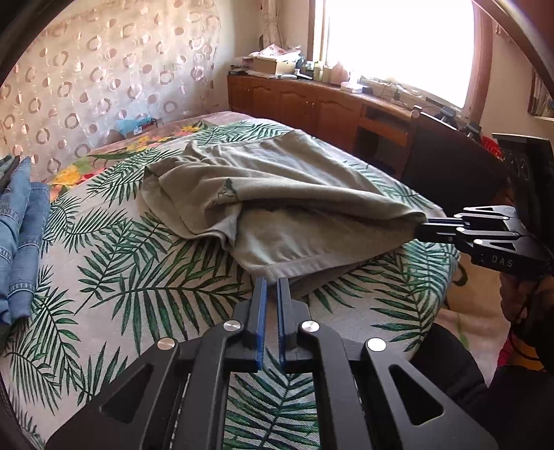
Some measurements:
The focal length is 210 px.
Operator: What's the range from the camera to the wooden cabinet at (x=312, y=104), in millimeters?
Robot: 1288 mm
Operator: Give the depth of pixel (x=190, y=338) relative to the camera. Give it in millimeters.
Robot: 130 mm
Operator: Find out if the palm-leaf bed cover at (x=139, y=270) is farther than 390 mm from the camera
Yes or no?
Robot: no
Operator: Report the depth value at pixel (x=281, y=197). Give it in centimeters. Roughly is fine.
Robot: 17 cm
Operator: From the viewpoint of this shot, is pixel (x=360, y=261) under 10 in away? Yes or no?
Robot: yes
